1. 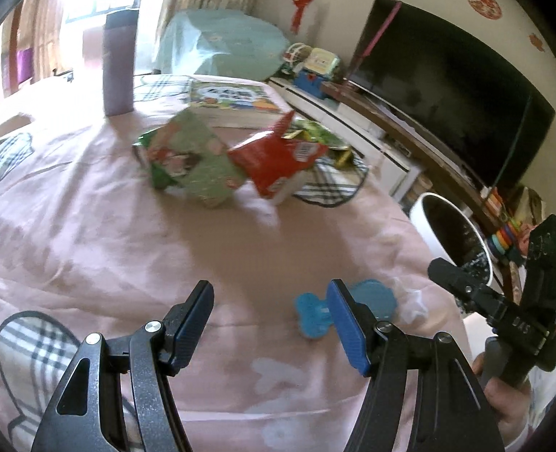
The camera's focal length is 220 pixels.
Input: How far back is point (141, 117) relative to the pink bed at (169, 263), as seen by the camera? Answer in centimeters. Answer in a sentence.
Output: Compared with the pink bed at (169, 263), point (141, 117) is farther from the lens by 12.4 centimeters.
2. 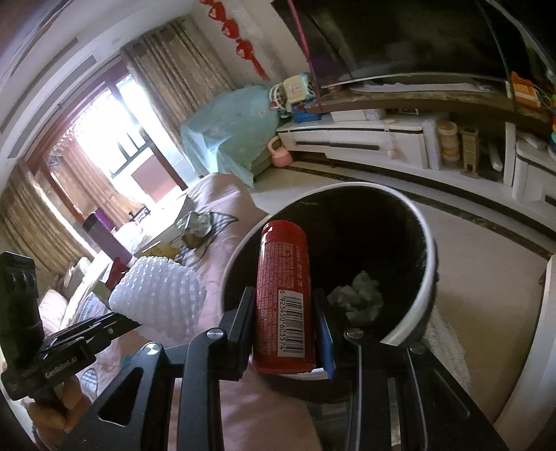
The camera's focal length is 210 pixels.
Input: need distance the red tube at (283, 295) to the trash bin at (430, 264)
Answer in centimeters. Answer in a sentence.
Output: The red tube at (283, 295) and the trash bin at (430, 264) are 9.8 centimeters apart.
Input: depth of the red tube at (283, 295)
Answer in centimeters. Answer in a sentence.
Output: The depth of the red tube at (283, 295) is 10.2 centimeters.
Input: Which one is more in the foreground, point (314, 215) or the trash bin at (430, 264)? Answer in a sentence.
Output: Comparing how far point (314, 215) and the trash bin at (430, 264) are from the camera, the nearer is the trash bin at (430, 264).
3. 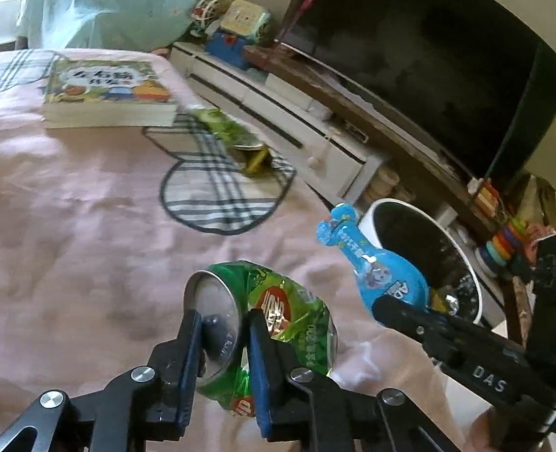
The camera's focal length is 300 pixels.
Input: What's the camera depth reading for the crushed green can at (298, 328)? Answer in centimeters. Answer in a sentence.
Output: In this image, the depth of the crushed green can at (298, 328) is roughly 12.8 centimeters.
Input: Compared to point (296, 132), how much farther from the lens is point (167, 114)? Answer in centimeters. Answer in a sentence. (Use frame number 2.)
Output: Relative to point (296, 132), point (167, 114) is further back by 50.7 centimeters.
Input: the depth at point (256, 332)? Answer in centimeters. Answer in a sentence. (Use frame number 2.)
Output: Relative to the camera, point (256, 332) sits at a depth of 9.4 centimeters.
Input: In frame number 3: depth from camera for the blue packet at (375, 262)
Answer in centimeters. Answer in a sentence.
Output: The distance from the camera to the blue packet at (375, 262) is 20.0 centimeters.
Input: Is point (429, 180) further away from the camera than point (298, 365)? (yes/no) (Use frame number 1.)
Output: Yes.
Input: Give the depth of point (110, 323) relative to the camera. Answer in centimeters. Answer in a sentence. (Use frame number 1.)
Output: Point (110, 323) lies at roughly 11.1 centimeters from the camera.
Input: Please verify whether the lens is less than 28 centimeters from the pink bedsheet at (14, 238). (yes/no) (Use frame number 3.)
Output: Yes.
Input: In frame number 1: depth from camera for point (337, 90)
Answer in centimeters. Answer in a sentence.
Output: The distance from the camera to point (337, 90) is 108.9 centimeters.
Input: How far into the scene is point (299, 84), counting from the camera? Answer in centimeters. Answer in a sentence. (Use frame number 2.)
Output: The distance between the lens and point (299, 84) is 113.6 centimeters.
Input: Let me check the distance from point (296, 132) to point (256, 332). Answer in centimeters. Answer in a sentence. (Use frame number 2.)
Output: The distance separating point (296, 132) and point (256, 332) is roughly 147.3 centimeters.
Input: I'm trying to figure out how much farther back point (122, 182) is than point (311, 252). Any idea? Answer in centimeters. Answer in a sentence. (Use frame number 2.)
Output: How much farther point (122, 182) is than point (311, 252) from the camera: 265.4 centimeters.
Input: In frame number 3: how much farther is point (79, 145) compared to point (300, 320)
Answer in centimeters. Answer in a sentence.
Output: The depth of point (79, 145) minus the depth of point (300, 320) comes out to 11.7 centimeters.
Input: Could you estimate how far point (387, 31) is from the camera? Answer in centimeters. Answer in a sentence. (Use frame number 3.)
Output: The estimated depth of point (387, 31) from the camera is 102.5 centimeters.
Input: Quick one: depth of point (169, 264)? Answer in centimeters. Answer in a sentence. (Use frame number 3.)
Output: From the lens, point (169, 264) is about 20.5 centimeters away.
